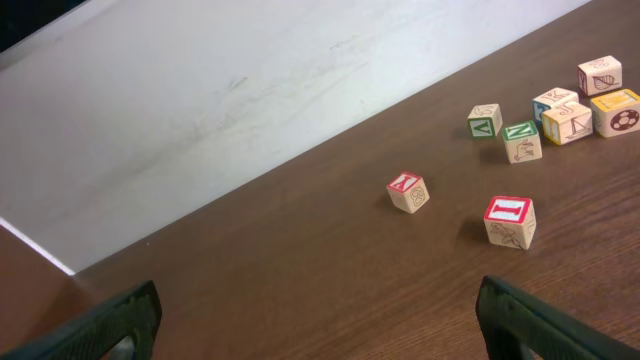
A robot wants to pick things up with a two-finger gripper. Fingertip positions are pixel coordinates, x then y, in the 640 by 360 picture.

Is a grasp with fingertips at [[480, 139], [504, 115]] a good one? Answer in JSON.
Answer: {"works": true}

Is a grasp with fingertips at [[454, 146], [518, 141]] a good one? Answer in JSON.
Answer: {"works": false, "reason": "misses"}

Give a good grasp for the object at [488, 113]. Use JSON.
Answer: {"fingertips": [[467, 128], [509, 126]]}

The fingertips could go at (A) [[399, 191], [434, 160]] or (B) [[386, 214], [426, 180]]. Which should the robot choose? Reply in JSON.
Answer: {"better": "B", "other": "finger_hits_object"}

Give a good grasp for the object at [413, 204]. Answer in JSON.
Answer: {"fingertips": [[389, 216], [431, 180]]}

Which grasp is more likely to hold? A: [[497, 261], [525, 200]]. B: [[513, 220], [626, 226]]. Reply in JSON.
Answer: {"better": "A", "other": "finger_hits_object"}

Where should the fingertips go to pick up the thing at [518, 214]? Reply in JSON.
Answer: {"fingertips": [[480, 223], [548, 235]]}

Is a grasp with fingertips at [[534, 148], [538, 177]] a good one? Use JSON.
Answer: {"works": false, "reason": "finger_hits_object"}

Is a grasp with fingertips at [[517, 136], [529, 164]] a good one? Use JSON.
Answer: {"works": true}

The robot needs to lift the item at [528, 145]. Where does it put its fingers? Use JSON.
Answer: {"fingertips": [[496, 154], [551, 143]]}

